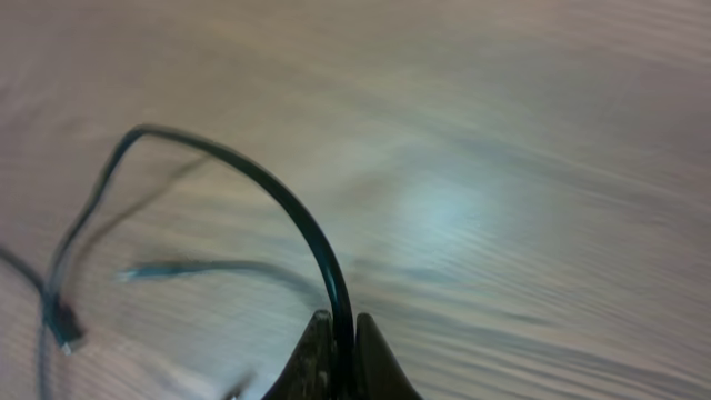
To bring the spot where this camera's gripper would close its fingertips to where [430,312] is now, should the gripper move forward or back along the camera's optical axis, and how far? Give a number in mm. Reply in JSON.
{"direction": "forward", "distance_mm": 125}

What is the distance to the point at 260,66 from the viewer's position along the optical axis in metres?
0.241

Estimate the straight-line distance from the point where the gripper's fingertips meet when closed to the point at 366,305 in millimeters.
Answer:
131

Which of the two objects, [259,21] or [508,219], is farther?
[259,21]

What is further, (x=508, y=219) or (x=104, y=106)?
(x=104, y=106)

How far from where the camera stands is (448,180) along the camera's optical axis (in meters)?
0.227

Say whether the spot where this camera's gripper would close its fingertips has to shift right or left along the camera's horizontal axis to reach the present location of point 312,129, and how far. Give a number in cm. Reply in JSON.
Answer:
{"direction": "left", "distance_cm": 2.6}

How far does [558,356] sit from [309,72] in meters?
0.235

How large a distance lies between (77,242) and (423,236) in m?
0.226

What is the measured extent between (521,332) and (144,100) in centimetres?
28.5

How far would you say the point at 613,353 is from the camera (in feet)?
0.696

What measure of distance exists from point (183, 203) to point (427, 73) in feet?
0.590

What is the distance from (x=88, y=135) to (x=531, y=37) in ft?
0.994

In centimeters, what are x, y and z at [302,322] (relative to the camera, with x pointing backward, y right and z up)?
(-22.3, -3.1, -7.7)

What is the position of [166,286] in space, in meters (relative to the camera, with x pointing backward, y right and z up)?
(-0.230, -0.119, -0.056)

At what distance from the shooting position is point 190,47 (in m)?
0.245

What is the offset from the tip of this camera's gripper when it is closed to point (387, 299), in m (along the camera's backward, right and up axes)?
(-0.127, 0.022, -0.027)

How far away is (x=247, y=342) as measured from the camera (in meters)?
0.223

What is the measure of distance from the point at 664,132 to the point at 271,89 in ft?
0.826

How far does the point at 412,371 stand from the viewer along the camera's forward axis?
0.217 m

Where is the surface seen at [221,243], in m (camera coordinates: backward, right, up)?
(-0.230, -0.084, -0.029)

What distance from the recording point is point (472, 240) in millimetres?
223

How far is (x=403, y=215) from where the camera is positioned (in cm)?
22.7

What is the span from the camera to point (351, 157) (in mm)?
232
